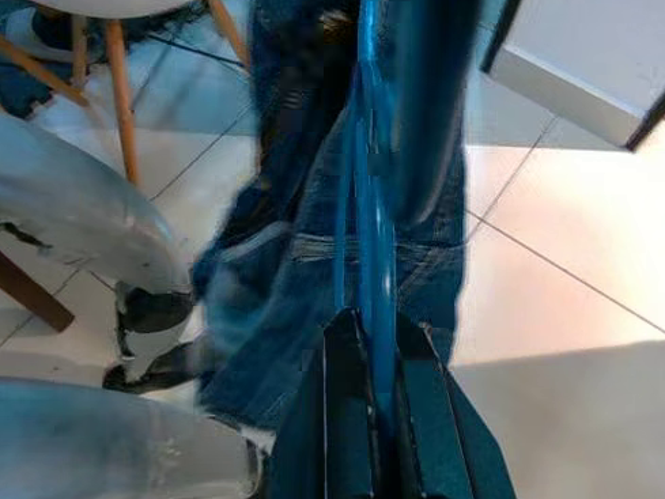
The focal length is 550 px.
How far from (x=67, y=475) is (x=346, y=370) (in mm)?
347

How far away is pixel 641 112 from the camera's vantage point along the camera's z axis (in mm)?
1113

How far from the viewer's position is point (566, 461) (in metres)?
0.89

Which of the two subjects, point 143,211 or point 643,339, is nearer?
point 143,211

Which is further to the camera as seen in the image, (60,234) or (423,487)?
(60,234)

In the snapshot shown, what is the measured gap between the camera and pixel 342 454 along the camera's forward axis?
0.07 m

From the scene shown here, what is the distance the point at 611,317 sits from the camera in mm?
1003

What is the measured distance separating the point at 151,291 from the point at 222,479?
0.743 ft

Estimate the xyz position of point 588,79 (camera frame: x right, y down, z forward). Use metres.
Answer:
(0.517, -0.344, 1.124)

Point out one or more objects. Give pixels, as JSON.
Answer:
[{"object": "blue wire", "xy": [366, 237]}]

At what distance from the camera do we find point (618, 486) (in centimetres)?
88.1

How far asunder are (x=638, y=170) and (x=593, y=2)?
0.35 meters

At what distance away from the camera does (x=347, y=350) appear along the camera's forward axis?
86mm

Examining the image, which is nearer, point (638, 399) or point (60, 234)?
point (60, 234)

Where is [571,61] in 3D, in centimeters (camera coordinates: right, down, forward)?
(48.0, -37.6, 111.4)

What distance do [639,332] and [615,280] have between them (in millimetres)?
103

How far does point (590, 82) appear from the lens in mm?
1123

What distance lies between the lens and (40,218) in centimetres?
44.5
